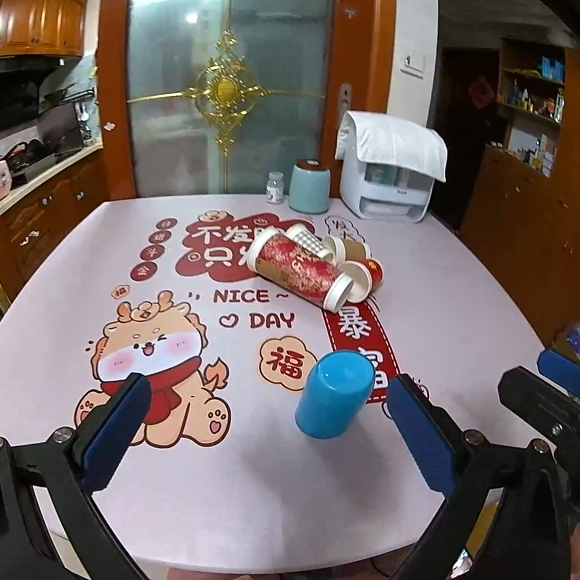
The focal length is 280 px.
Q: Would a 50 millimetres slot accommodate the teal canister widthwise?
(A) Yes
(B) No
A: (B)
Q: The teal canister at pixel column 308, row 196 is how far from the blue cup at pixel column 339, row 383?
(A) 586 millimetres
(B) 280 millimetres
A: (A)
Q: Which one is more distant from the lens: the blue cup at pixel column 339, row 383 or the small white bottle?
(A) the blue cup
(B) the small white bottle
A: (B)
Q: Tell me the distance between the small white bottle at pixel column 276, row 188 and the white appliance at pixel column 394, row 159.
(A) 1790 millimetres
(B) 595 millimetres
(C) 343 millimetres
(D) 1032 millimetres
A: (C)
Q: Depth estimate for the teal canister, please.
(A) 711 millimetres
(B) 349 millimetres
A: (A)
